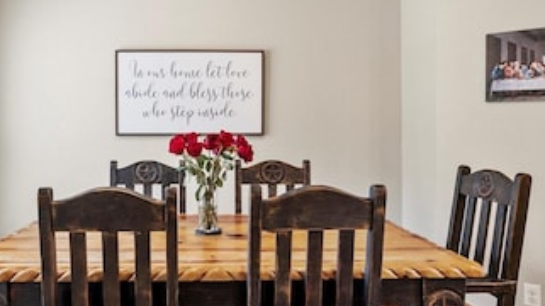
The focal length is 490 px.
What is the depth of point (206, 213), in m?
2.205
